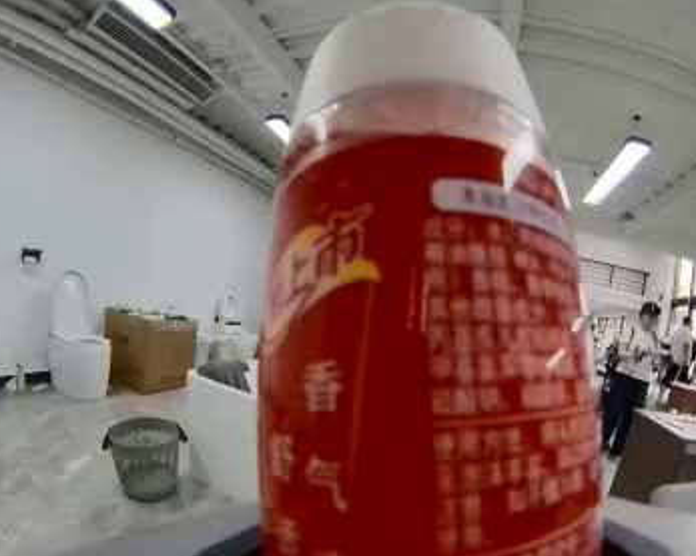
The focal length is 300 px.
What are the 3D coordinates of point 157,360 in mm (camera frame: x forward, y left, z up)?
(2439, 1656, -625)

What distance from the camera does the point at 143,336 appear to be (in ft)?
7.897

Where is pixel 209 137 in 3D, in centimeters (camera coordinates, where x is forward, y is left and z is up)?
(307.6, 143.2, 144.9)

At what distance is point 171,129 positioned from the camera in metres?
2.973

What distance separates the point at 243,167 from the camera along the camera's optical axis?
3.746 metres

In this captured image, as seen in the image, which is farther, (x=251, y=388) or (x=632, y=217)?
(x=632, y=217)

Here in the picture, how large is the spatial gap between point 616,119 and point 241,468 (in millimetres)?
3322

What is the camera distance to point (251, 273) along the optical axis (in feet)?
14.883

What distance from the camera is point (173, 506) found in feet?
3.542

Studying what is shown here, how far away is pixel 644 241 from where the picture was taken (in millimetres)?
2809

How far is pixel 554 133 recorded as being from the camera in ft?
7.295

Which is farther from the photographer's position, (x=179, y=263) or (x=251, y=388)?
(x=179, y=263)

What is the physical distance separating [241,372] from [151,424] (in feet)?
1.859

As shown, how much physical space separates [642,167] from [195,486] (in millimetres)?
4143

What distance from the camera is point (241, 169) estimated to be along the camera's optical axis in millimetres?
3910

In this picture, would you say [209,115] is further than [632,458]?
Yes

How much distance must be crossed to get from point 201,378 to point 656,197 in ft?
13.910

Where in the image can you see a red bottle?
(430, 416)
